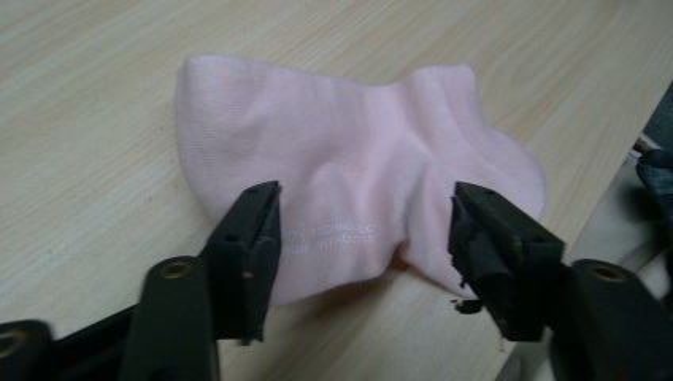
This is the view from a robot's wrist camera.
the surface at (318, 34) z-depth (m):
0.162
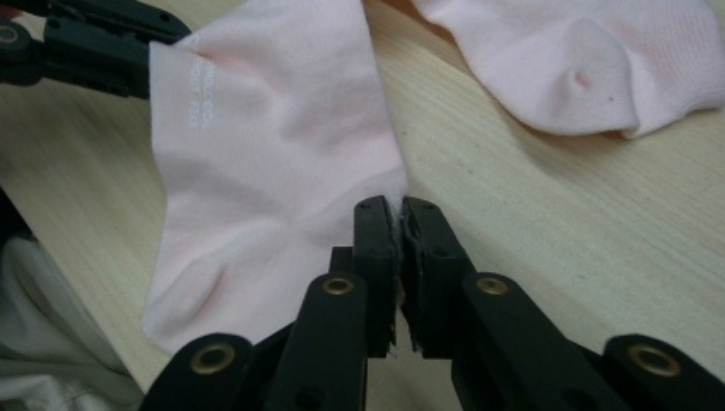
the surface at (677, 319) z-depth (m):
0.103
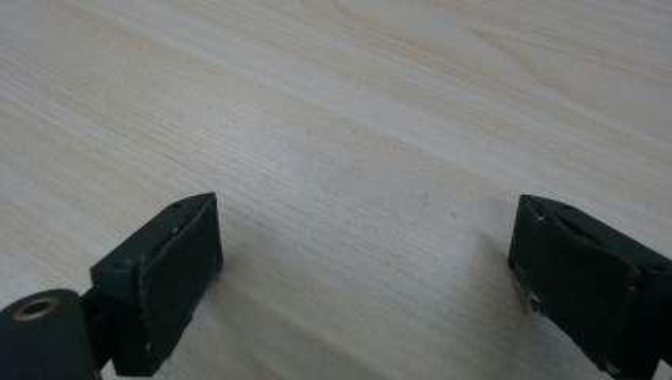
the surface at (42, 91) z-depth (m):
0.133
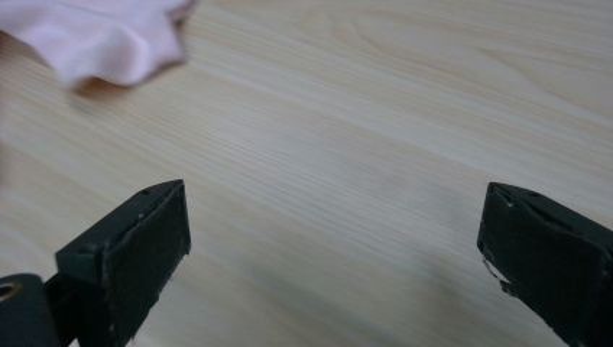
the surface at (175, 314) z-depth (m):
0.114
